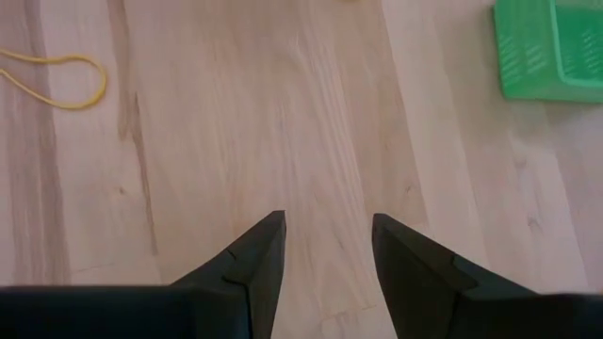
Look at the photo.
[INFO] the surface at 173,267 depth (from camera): 186 millimeters
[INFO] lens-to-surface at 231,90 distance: 208 millimeters
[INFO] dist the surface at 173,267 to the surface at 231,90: 120 millimeters
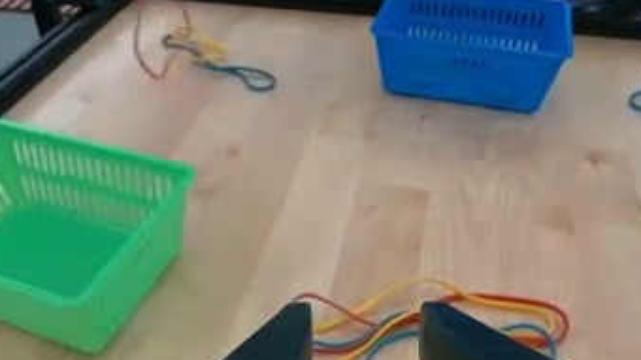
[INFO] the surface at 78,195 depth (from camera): 383 millimeters
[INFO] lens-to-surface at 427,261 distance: 368 millimeters
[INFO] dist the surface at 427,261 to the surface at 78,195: 221 millimeters
